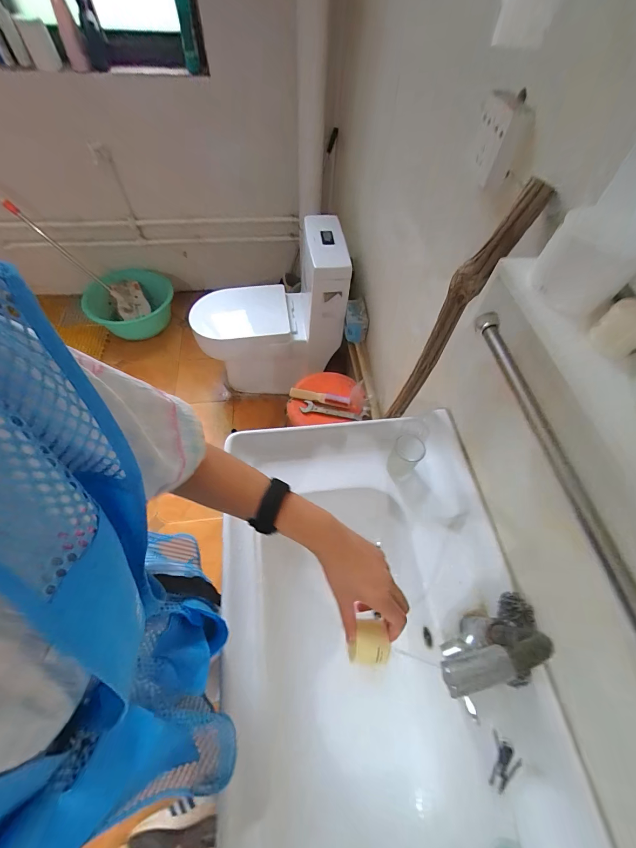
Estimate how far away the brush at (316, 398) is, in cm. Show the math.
Opposite edges: (289, 393), (350, 402)
True size across the view: about 21.1 cm
Apparent size = sqrt((350 - 289)^2 + (402 - 393)^2) = 62 px
Focal length: about 330 px
Distance = focal length * true size / apparent size = 330 * 21.1 / 62 = 112.3 cm
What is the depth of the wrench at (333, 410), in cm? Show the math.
Opposite edges: (300, 407), (360, 416)
True size across the view: about 20.7 cm
Apparent size = sqrt((360 - 300)^2 + (416 - 407)^2) = 61 px
Distance = focal length * true size / apparent size = 330 * 20.7 / 61 = 112.0 cm
